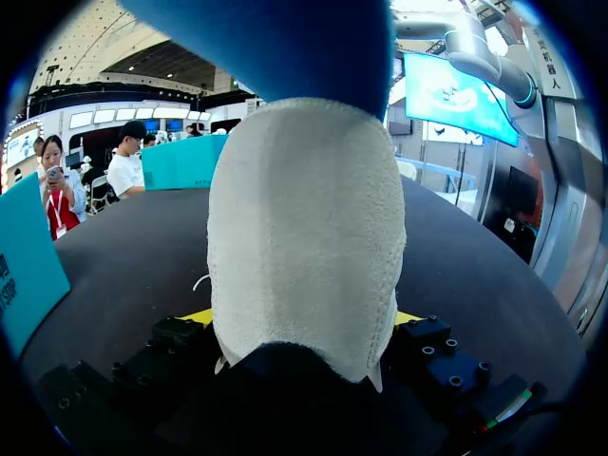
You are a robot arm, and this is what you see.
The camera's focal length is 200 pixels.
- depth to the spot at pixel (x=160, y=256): 7.4in
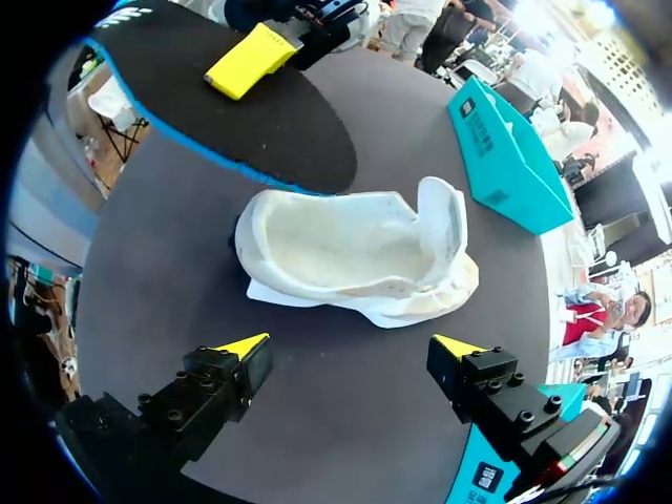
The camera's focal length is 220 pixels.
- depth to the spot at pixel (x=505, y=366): 2.5in
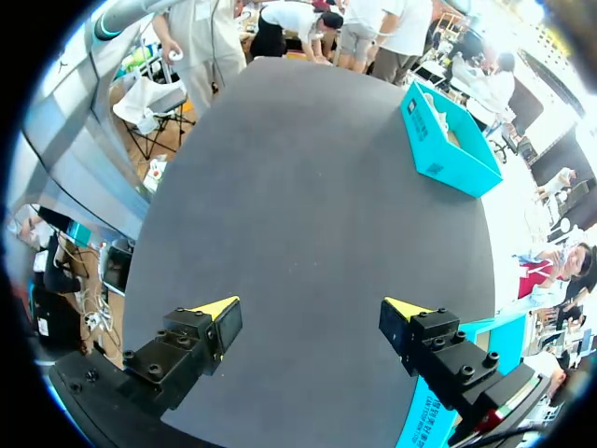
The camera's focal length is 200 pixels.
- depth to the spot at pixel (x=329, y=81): 23.6in
